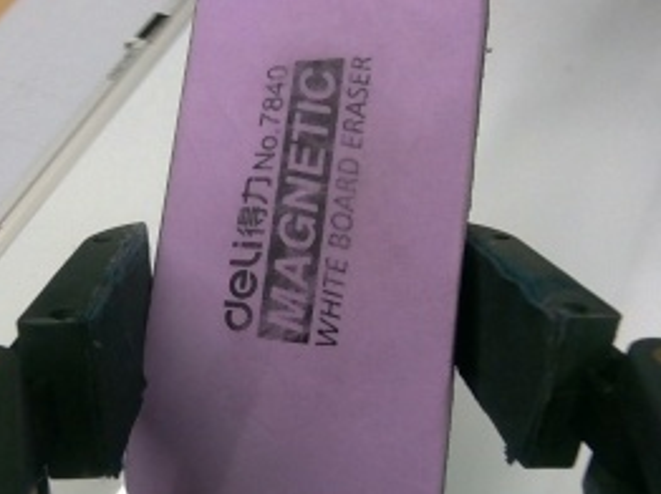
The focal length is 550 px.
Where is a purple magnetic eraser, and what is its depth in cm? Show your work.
Location: (288, 454)
Opposite edges: (157, 265), (454, 293)
Size in the image = √((454 − 157)² + (293 − 265)²) = 298 px
Actual size ≈ 5.1 cm
Distance = focal length × actual size ÷ size in the image = 550 × 5.1 ÷ 298 = 9.4 cm
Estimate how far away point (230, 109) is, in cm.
10.1
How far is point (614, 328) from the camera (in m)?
0.073
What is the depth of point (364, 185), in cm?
9.3
